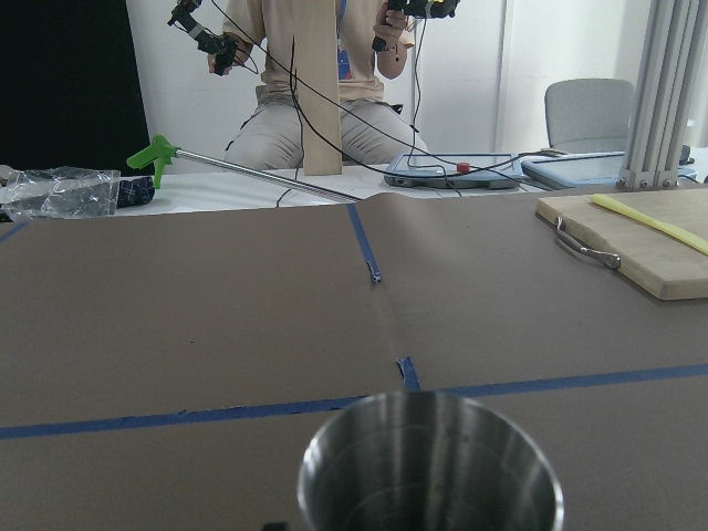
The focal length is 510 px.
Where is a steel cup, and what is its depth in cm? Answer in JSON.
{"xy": [428, 462], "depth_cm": 17.0}
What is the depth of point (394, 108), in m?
1.592
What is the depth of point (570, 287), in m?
0.426
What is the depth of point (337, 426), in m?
0.156
